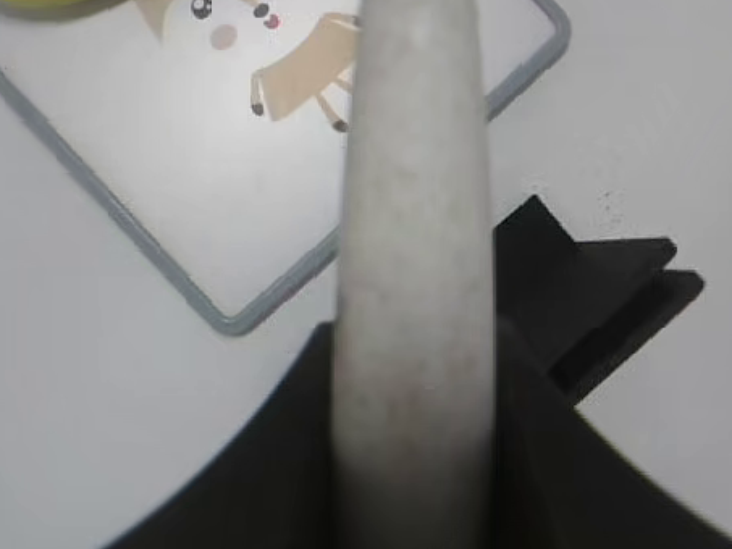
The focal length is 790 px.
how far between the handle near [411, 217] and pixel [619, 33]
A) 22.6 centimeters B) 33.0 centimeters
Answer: B) 33.0 centimeters
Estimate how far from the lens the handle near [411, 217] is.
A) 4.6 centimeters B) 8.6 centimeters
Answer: B) 8.6 centimeters
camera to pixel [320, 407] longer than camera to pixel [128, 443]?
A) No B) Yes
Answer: A) No
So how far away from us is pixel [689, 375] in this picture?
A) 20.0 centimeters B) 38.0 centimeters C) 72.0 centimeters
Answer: B) 38.0 centimeters
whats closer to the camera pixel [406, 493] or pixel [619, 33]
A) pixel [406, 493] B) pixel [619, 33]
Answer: A) pixel [406, 493]
